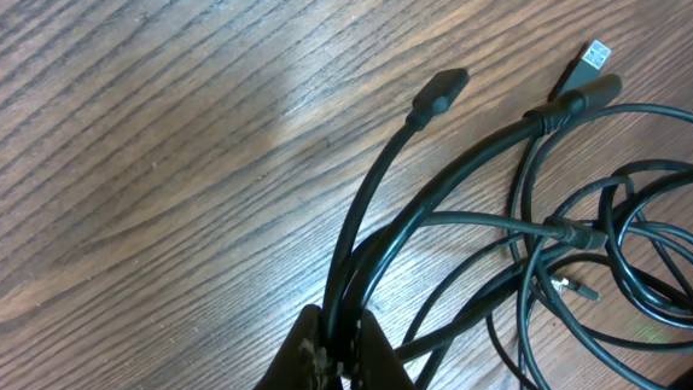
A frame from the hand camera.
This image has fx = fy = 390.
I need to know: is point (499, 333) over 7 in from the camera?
yes

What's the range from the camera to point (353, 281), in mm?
92 mm

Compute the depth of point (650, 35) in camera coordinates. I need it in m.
0.226 m

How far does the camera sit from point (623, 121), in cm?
24.0 cm

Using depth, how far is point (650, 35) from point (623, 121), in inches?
2.0 in

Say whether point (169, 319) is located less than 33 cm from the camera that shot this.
yes

